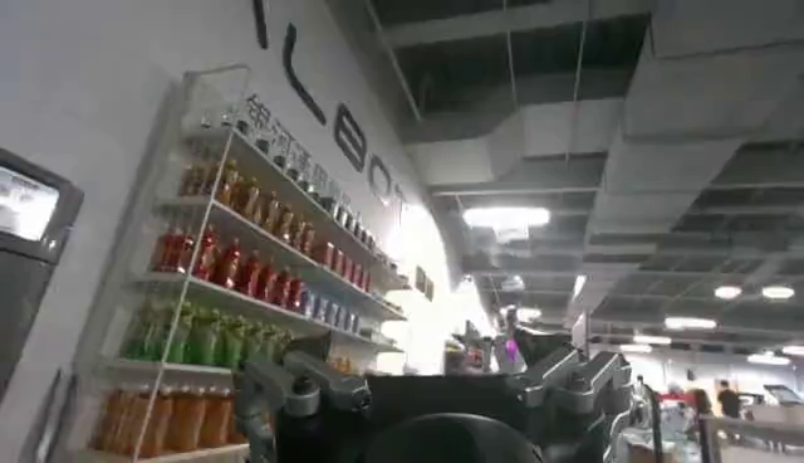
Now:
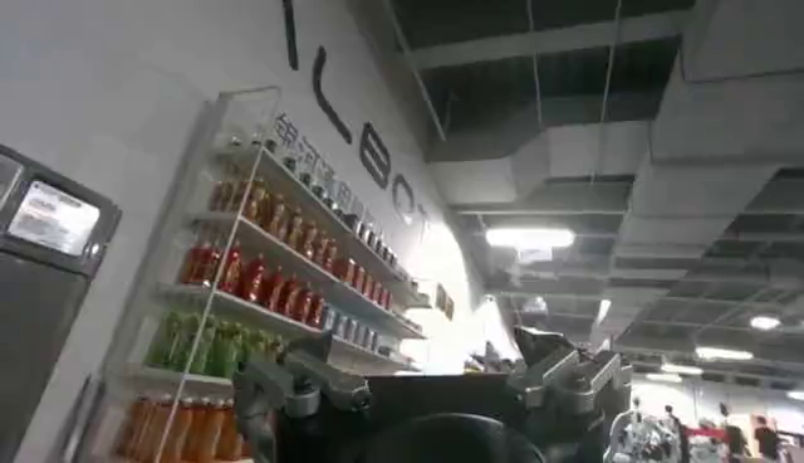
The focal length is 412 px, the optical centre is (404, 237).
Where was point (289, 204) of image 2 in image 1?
[264, 187]
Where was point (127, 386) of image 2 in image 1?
[101, 379]
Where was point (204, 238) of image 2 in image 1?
[175, 224]
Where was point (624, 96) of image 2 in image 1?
[596, 73]
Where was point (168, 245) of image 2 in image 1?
[138, 233]
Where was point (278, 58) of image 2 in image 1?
[245, 35]
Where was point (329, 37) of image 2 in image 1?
[299, 12]
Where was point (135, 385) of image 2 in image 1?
[110, 377]
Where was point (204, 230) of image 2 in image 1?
[175, 216]
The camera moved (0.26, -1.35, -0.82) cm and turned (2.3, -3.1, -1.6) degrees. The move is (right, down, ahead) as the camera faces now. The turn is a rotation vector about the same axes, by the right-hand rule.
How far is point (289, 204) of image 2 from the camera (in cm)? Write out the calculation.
In image 1: (264, 187)
Lens distortion: small
With the camera's turn undone = (264, 187) rotated by (-2.3, 3.1, 1.6) degrees = (290, 201)
Shift in y = 201 - 204 = -3 px, too small to triangulate
Depth ≈ 179.4 cm
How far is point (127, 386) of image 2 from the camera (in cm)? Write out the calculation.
In image 1: (101, 379)
Lens distortion: small
With the camera's turn undone = (101, 379) rotated by (-2.3, 3.1, 1.6) degrees = (126, 384)
Shift in y = 384 - 386 = -2 px, too small to triangulate
Depth ≈ 129.9 cm
